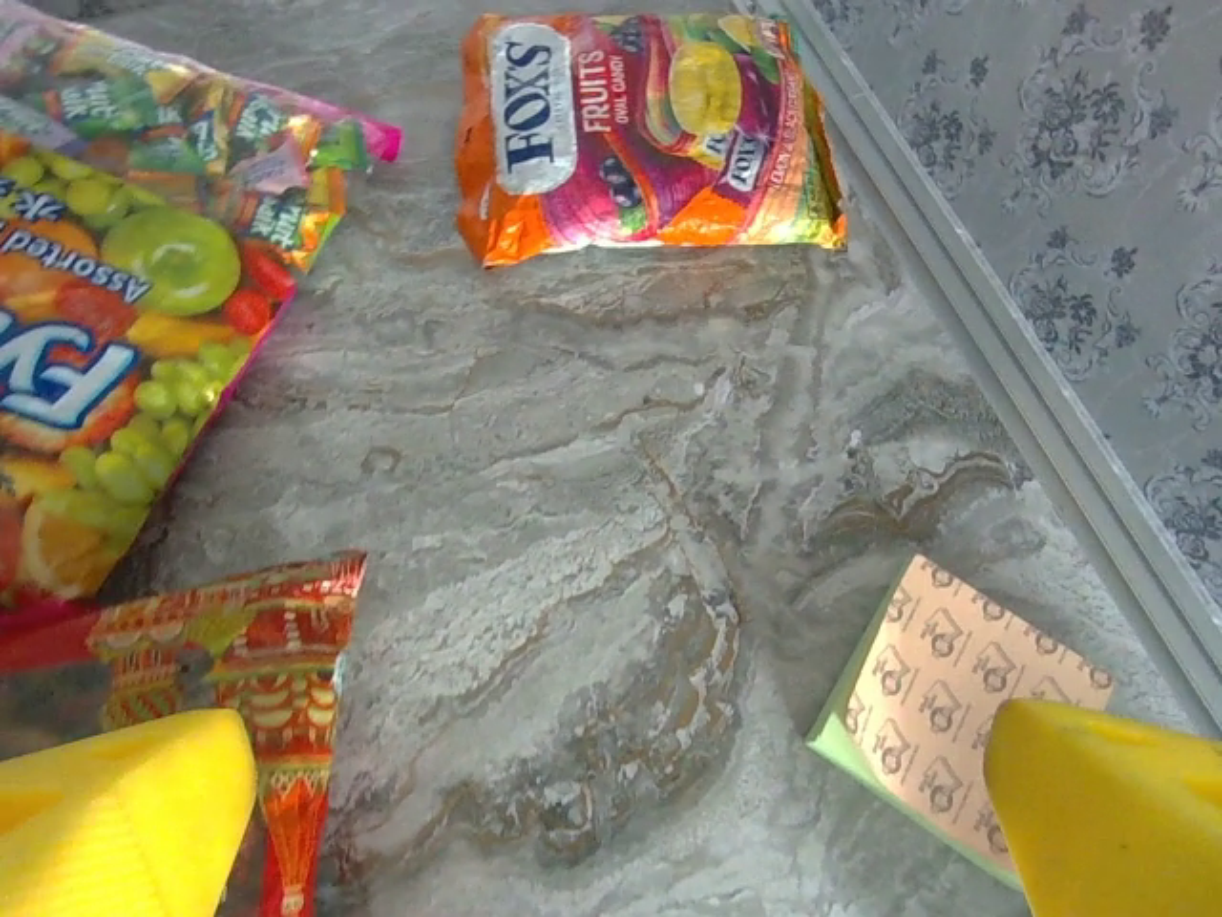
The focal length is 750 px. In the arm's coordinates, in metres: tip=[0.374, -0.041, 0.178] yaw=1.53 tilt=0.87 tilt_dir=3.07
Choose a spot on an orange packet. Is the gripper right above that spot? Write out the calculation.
Orange packet: pixel (652, 125)
Where the gripper would land: (603, 776)
Gap right in the picture ≈ 0.021 m
Gap up in the picture ≈ 0.240 m
Picture right, in the arm's axes = (cos(yaw), sin(yaw)) = (cos(1.53), sin(1.53)) = (0.041, 0.999)
Picture up, in the arm's axes = (-sin(yaw), cos(yaw)) = (-0.999, 0.041)
Move = gap right × picture right + gap up × picture up = 0.021 × (0.041, 0.999) + 0.240 × (-0.999, 0.041) = (-0.239, 0.031) m
Goal = tip + move = (0.374, -0.041) + (-0.239, 0.031) = (0.135, -0.010) m
Length of the move = √((-0.239)² + 0.031²) = 0.241 m
Lined up (within 0.02 m)? 0.241 ≥ 0.02, so no
